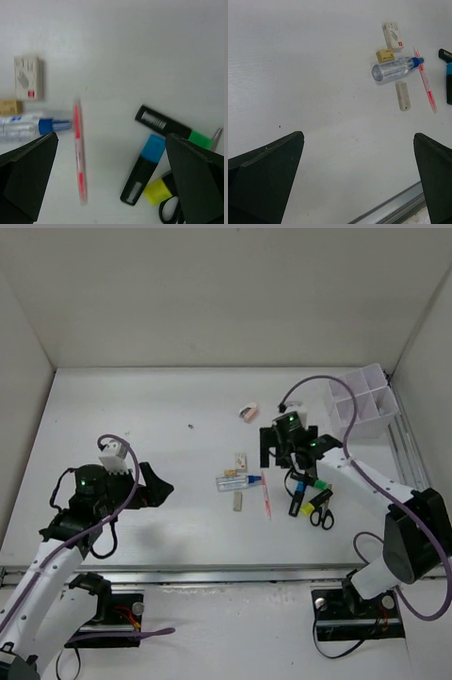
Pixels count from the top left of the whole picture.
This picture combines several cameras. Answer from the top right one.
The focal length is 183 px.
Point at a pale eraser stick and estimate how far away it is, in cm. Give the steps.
Location: (403, 95)
Edges: (400, 81), (406, 111)
Size in pixels = √((406 - 400)² + (111 - 81)²) = 31 px
Physical size ≈ 5.9 cm
Depth = focal length · physical size / size in pixels = 183 · 5.9 / 31 = 34.8 cm
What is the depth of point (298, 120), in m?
0.267
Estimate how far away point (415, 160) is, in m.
0.369
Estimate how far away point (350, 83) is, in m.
0.317
